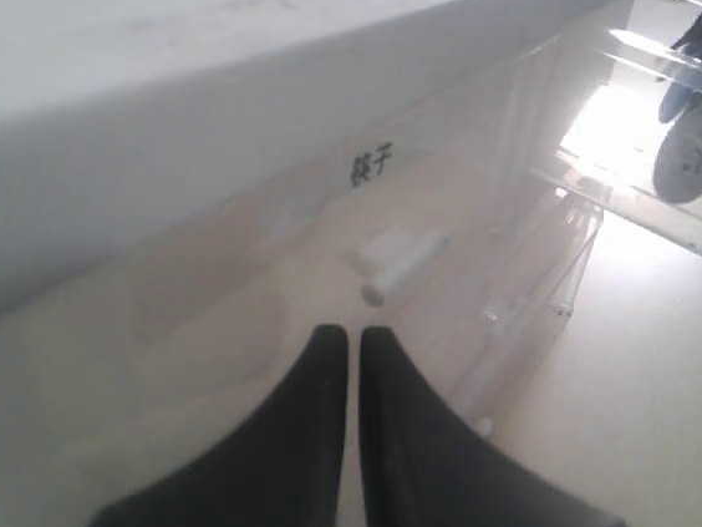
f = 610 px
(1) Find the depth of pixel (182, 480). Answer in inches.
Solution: 2.6 in
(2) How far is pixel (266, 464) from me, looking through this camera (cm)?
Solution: 6.9 cm
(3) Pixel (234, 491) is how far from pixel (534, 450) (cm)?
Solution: 29.5 cm
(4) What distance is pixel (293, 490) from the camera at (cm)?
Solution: 6.4 cm
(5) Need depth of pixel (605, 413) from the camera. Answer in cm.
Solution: 35.1 cm
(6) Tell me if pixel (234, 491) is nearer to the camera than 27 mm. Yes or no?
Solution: no
